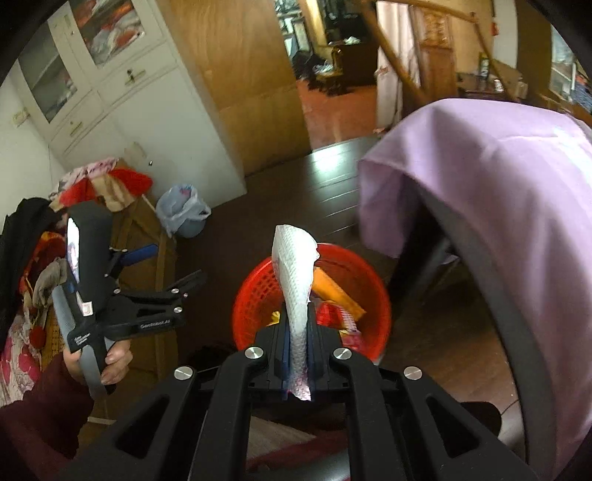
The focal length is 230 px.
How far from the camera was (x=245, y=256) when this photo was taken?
3.519ft

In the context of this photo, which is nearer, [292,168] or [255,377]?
[255,377]

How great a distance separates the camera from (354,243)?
0.991 m

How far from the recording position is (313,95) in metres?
2.460

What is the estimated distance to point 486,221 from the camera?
141 mm

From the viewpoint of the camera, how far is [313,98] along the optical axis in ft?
7.837

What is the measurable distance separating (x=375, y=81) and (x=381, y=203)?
3375 millimetres

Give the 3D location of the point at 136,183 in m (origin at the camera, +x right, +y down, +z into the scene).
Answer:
(-0.667, -0.286, 0.740)

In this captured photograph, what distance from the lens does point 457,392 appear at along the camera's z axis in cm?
55.1

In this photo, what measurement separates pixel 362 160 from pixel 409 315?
0.702 meters

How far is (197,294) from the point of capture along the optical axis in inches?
39.73

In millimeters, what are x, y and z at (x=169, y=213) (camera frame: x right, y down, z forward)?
(-681, -205, 1059)

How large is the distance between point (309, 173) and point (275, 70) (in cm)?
71.0

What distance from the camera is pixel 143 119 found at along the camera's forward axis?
724 mm

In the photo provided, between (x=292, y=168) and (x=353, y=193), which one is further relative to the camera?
(x=292, y=168)

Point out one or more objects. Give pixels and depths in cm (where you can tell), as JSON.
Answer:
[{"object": "basket", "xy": [255, 292], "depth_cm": 33.7}, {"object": "white tissue", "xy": [294, 266], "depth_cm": 11.1}, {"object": "purple cloth", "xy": [500, 178]}]

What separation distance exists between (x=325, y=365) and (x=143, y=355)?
869 millimetres

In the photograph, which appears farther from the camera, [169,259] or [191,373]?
[169,259]
